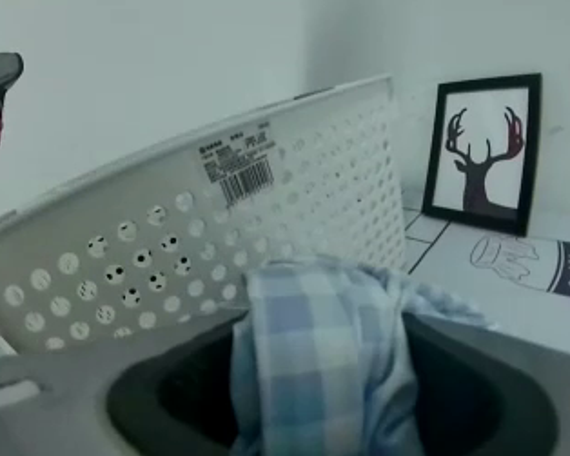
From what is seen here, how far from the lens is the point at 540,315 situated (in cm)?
19.1

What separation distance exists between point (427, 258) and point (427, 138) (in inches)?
8.99

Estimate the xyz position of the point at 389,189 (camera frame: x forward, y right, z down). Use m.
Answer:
(0.261, 0.105, -0.037)

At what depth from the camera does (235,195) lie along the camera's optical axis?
0.536ft

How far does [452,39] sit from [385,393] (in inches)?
17.57

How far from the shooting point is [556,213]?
0.270 metres

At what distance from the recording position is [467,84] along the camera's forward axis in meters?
0.304

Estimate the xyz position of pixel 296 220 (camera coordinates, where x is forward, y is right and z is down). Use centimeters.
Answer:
(19.9, 0.8, -0.5)

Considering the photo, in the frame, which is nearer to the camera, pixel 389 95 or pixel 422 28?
pixel 389 95

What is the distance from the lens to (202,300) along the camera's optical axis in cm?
17.2

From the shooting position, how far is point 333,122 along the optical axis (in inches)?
7.46

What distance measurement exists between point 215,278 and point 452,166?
356 mm

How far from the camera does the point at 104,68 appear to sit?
23.84 inches

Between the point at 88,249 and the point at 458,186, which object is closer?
the point at 88,249

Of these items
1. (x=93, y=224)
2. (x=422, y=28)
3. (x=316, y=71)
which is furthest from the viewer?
(x=316, y=71)

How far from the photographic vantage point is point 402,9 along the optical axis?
0.331 meters

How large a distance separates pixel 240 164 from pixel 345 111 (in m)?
0.096
